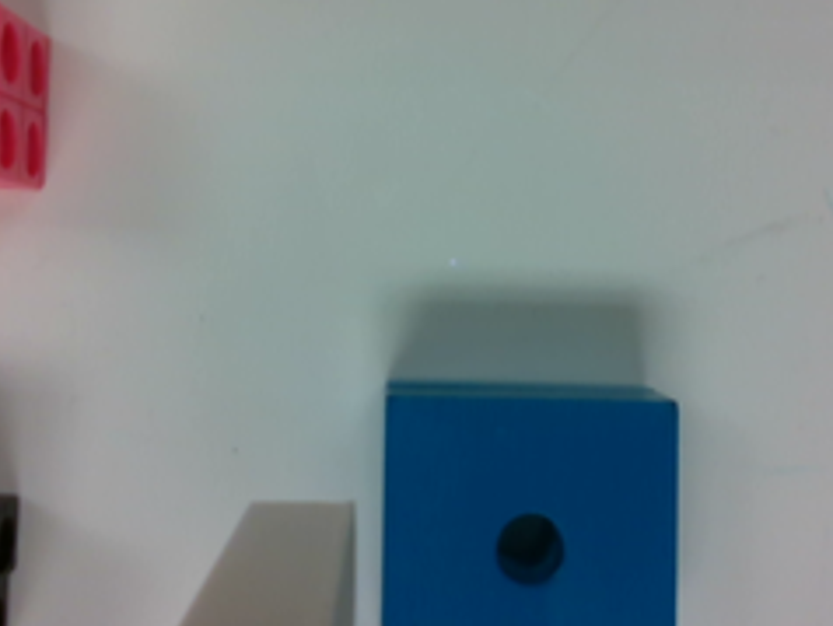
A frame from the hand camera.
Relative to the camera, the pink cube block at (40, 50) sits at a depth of 0.260 m.
